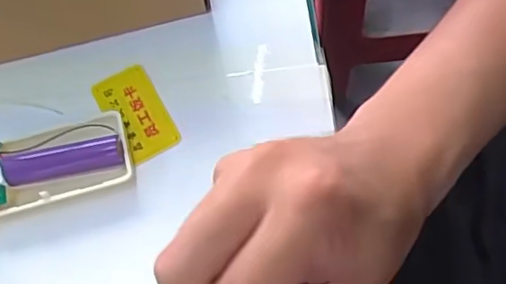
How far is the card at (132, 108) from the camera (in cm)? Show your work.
Endpoints: (114, 74), (158, 155)
Physical size ≈ 5.7 cm
Apparent size = √((158 − 114)² + (155 − 74)²) = 92 px
Focal length ≈ 570 px
Distance from the camera = focal length × physical size ÷ apparent size = 570 × 5.7 ÷ 92 = 35.3 cm
